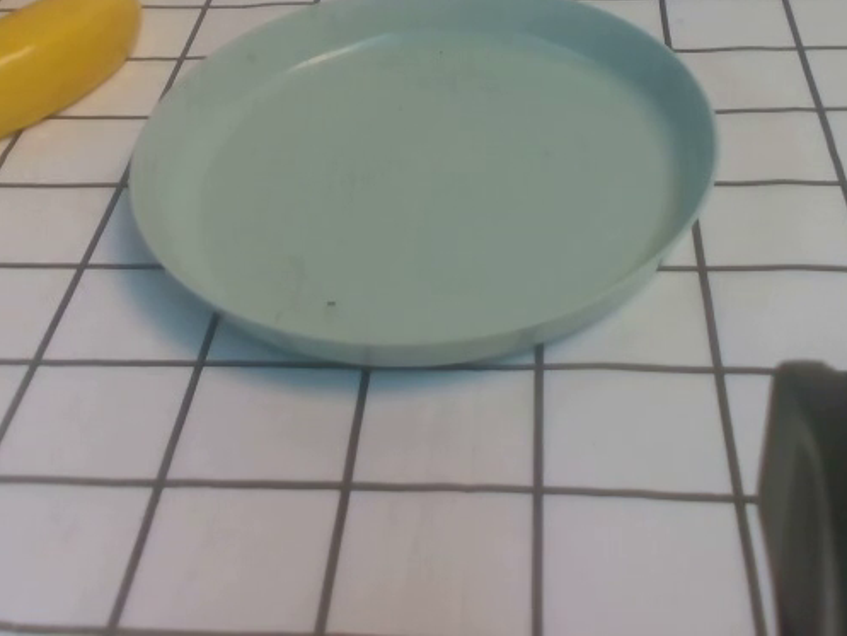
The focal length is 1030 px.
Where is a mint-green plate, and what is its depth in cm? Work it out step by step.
Position in the image: (408, 176)
Edge pixels: (132, 175), (711, 175)
Size in pixels = 711 − 132 = 579 px
Real size ≈ 19.4 cm
Depth = focal length × real size ÷ size in pixels = 1030 × 19.4 ÷ 579 = 34.5 cm
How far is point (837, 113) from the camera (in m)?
0.39
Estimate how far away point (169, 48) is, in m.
0.45
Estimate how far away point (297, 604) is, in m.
0.25
